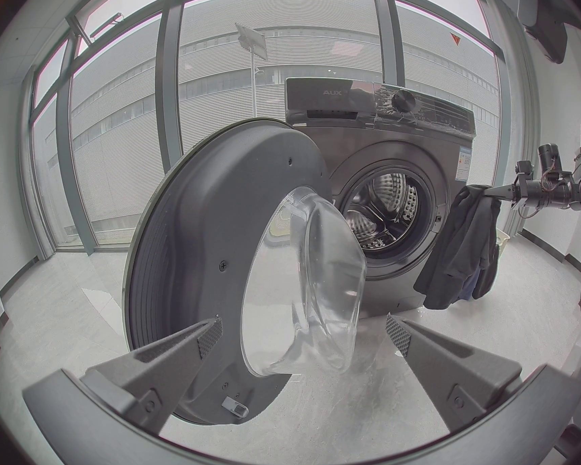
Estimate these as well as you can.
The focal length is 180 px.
Relative to the camera, the surface at (376, 167) sits at a depth of 41.7 cm.
Comparing the surface at (300, 78) with the surface at (297, 214), the object at greater depth is the surface at (300, 78).
The surface at (252, 86) has a depth from the camera of 90.5 cm.
The z-distance from the camera to the surface at (393, 348) is 53.9 cm.
The scene depth at the surface at (152, 160) is 104.6 cm.
